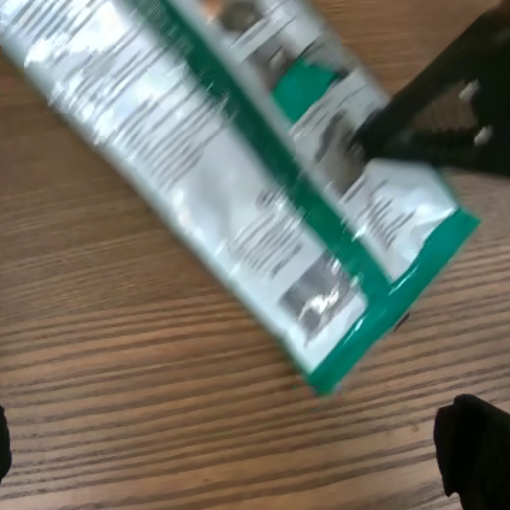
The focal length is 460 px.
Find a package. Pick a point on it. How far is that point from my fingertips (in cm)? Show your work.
Where the fingertips would meet: at (225, 419), depth ≈ 9.5 cm
Package: at (217, 92), depth ≈ 23.7 cm
Forward = object depth − fingertip depth = 23.7 − 9.5 = 14.2 cm
Right of the fingertips ≈ -0.5 cm
Down from the fingertips ≈ -11.8 cm
Straight-line distance = √(forward² + right² + down²) = √(14.2² + (-0.5)² + (-11.8)²) = 18.5 cm
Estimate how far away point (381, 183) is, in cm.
25.4
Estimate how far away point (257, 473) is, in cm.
25.7
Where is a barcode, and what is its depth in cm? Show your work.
Position in the image: (320, 292)
Edges: (296, 318), (344, 271)
Apparent size = √((344 − 296)² + (318 − 271)²) = 67 px
True size ≈ 3.7 cm
Distance from the camera = focal length × true size ÷ apparent size = 460 × 3.7 ÷ 67 = 25.4 cm
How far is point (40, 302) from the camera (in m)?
0.24
